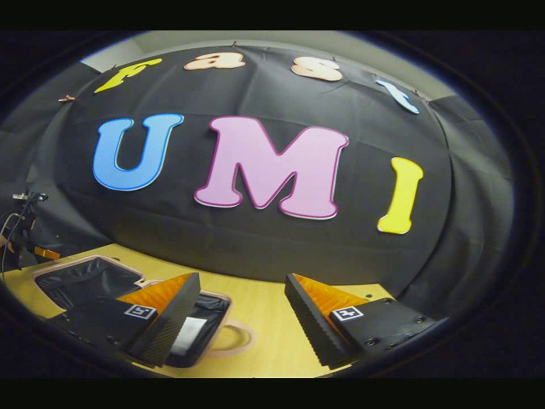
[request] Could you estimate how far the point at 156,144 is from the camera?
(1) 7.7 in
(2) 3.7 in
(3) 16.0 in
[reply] (3) 16.0 in
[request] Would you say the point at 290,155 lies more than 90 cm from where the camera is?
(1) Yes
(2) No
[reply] (2) No
